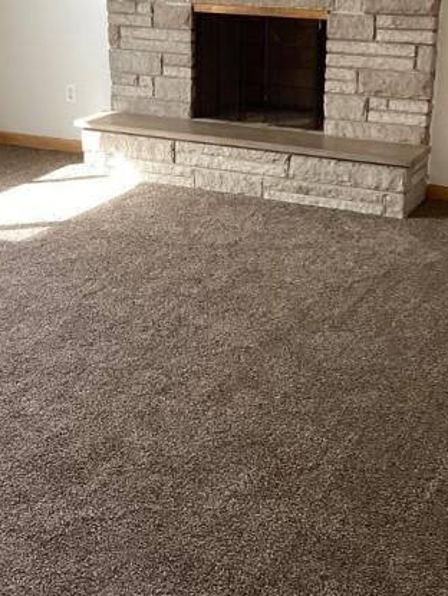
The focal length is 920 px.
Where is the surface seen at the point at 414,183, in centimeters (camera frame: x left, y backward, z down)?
(-91, -440, -55)

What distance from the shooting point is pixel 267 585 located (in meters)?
2.12

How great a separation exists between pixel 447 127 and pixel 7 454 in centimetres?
289

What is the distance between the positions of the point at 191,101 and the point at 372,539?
3230mm

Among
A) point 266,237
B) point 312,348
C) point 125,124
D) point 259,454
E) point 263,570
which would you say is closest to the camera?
point 263,570

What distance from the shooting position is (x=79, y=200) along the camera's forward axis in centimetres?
461

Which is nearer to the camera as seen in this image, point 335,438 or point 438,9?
point 335,438

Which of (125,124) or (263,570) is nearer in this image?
(263,570)

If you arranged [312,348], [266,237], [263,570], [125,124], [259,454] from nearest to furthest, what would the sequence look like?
[263,570], [259,454], [312,348], [266,237], [125,124]

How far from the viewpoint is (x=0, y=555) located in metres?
2.18

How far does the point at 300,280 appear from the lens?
3667 mm

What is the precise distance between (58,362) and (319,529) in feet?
3.69

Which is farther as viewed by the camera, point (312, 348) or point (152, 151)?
point (152, 151)

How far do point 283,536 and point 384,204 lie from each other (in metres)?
2.41

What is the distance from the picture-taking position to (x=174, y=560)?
7.15 ft

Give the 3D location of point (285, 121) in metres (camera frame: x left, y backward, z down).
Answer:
(-0.33, -4.95, -0.96)

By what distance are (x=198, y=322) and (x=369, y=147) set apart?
64.1 inches

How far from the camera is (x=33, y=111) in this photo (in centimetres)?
555

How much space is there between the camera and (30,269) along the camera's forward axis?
375 centimetres

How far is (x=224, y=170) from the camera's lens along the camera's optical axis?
4676mm

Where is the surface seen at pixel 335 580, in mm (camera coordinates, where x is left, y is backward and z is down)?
(-247, -2130, 626)

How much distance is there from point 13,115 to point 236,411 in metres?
3.50

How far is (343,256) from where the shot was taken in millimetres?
3909
